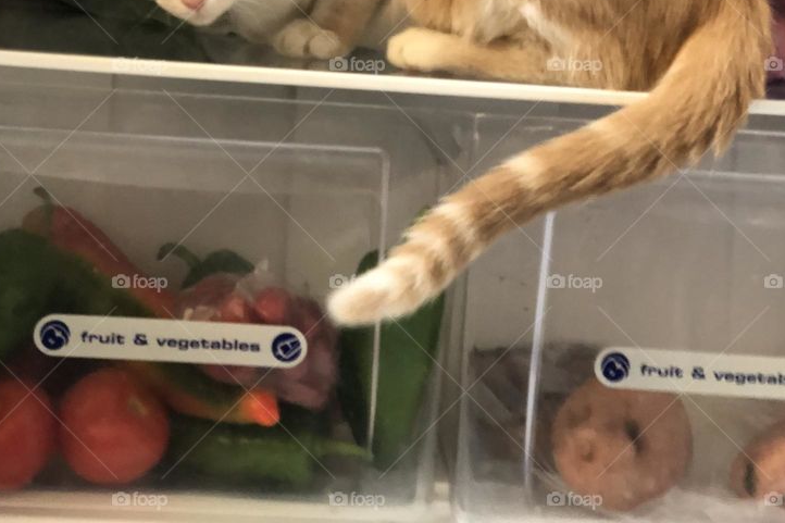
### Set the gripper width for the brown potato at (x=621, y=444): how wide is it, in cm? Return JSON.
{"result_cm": 7.1}

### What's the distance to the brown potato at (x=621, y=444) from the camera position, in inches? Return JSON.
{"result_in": 27.9}

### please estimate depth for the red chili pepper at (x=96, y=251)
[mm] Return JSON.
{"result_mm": 707}

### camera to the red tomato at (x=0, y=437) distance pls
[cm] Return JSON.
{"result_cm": 69.6}

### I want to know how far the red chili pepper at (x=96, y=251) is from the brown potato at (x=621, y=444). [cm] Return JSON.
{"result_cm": 28.5}

